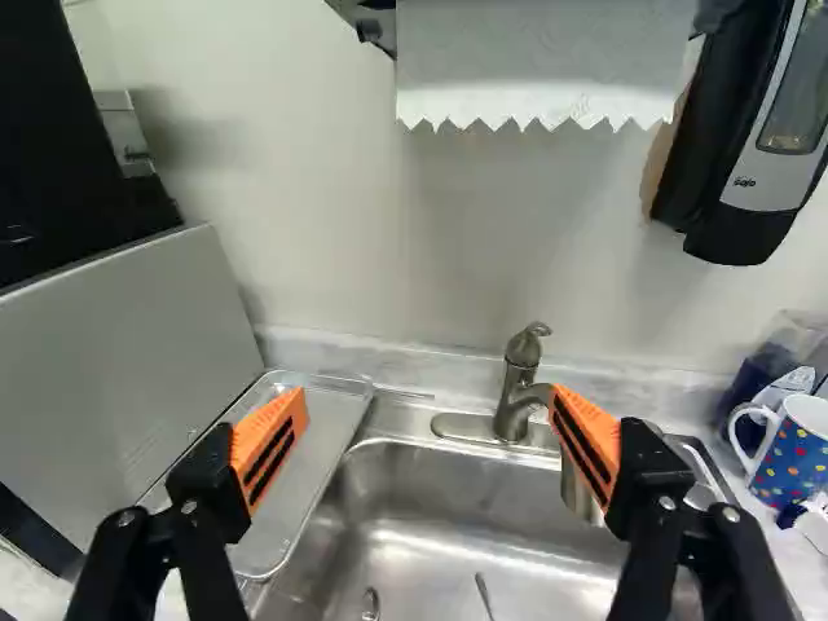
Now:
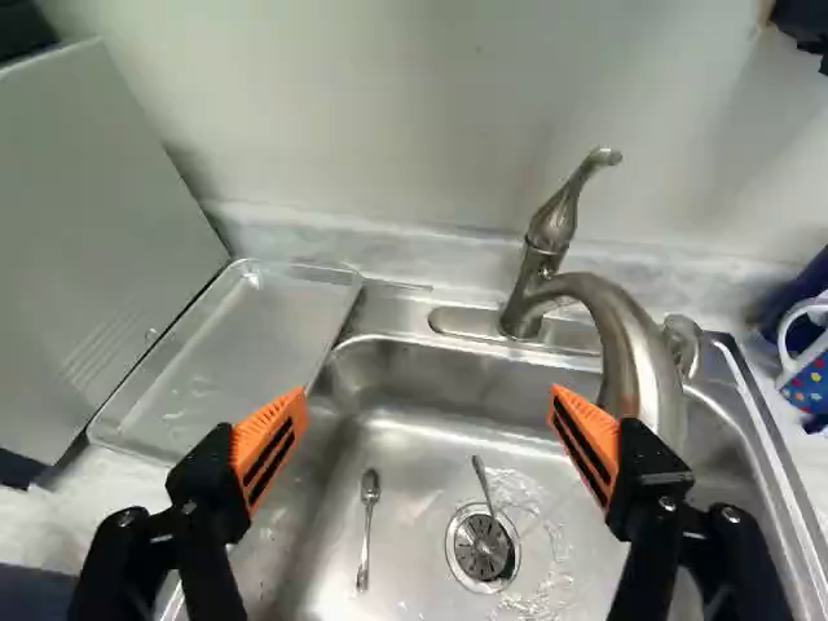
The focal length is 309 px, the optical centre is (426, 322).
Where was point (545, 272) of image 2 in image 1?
[523, 383]
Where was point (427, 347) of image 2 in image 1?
[430, 450]
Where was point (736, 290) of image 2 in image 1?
[690, 398]
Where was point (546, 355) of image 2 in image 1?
[537, 457]
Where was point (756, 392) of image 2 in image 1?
[727, 490]
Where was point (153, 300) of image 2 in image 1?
[201, 404]
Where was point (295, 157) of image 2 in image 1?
[332, 296]
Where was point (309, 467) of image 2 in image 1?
[310, 580]
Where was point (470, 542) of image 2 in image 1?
out of view
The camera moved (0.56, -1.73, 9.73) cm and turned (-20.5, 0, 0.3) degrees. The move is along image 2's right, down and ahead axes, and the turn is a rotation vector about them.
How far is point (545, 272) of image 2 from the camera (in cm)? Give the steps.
In image 1: (523, 383)
Lens distortion: small
With the camera's turn undone = (523, 383) rotated by (20.5, 0, -0.3) degrees = (522, 271)
Disparity in x = 522 − 545 = -23 px
Pixels from centre = 522 − 426 = 96 px
Depth = (focal length × move right − pixels from centre × move ahead) ÷ disparity = (309 × 0.56 − 96 × 9.73) ÷ (-23) = (173.04 − 934.08) ÷ (-23) = -761.04 ÷ (-23) = 33.1 cm
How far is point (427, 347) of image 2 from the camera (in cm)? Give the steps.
In image 1: (430, 450)
Lens distortion: small
With the camera's turn undone = (430, 450) rotated by (20.5, 0, -0.3) degrees = (430, 333)
Disparity in y = 333 − 347 = -14 px
Pixels from centre = 333 − 322 = 11 px
Depth = (focal length × move down − pixels from centre × move ahead) ÷ disparity = (309 × (-1.73) − 11 × 9.73) ÷ (-14) = (-534.57 − 107.03) ÷ (-14) = -641.6 ÷ (-14) = 45.8 cm
